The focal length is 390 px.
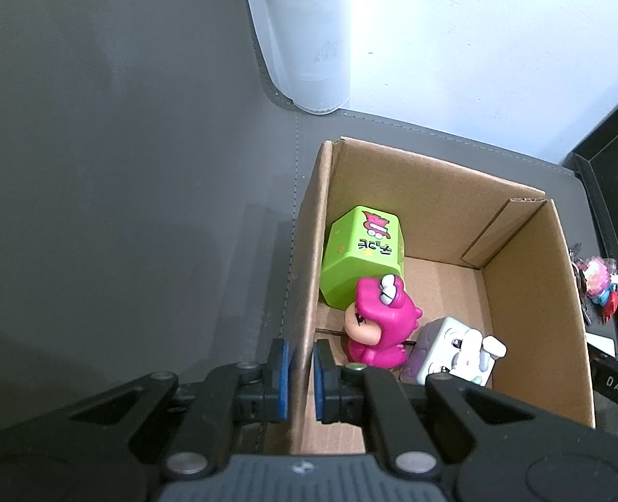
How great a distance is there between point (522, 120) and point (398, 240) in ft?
0.88

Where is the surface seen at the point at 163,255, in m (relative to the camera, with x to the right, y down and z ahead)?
(-0.070, 0.002, 0.179)

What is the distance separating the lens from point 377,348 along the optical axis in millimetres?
198

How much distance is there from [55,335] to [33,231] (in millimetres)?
36

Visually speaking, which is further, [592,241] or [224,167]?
[592,241]

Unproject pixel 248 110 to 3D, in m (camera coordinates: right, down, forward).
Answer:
(-0.047, -0.108, 0.283)

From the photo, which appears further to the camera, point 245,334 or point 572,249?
point 572,249

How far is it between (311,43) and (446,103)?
0.17m

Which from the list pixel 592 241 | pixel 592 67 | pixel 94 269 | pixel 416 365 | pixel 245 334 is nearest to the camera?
pixel 94 269

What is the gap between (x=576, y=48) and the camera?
10.89 inches

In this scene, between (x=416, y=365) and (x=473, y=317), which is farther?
(x=473, y=317)

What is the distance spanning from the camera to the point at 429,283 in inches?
10.39

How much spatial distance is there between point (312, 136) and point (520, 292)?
214 millimetres

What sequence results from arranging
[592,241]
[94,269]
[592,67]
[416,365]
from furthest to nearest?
1. [592,241]
2. [592,67]
3. [416,365]
4. [94,269]

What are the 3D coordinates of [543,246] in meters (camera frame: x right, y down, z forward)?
(0.144, -0.003, 0.210)

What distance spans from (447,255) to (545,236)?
76 mm

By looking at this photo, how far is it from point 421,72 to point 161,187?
285mm

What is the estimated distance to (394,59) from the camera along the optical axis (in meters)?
0.34

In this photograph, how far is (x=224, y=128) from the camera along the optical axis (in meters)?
0.24

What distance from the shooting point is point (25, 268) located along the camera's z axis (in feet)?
0.32

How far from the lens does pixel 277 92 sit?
341 mm

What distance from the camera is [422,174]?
212mm

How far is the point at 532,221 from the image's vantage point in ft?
0.73
